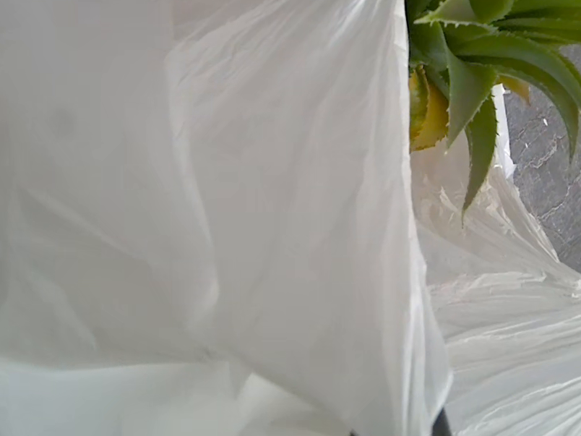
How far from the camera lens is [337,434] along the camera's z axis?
16.3 centimetres

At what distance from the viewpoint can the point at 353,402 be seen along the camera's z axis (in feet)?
0.30

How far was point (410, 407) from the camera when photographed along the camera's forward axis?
3.25 inches

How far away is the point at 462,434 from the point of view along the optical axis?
0.13 m

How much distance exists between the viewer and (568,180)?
384mm
